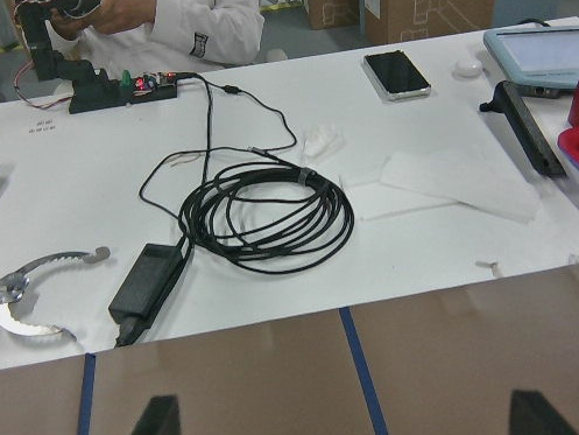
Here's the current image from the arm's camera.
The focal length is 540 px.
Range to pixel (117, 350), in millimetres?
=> 504
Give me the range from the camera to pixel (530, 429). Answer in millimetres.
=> 131
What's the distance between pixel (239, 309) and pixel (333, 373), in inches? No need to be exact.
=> 7
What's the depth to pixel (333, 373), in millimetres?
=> 466
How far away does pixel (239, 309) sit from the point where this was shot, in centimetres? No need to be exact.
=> 62
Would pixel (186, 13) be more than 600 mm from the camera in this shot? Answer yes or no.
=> yes
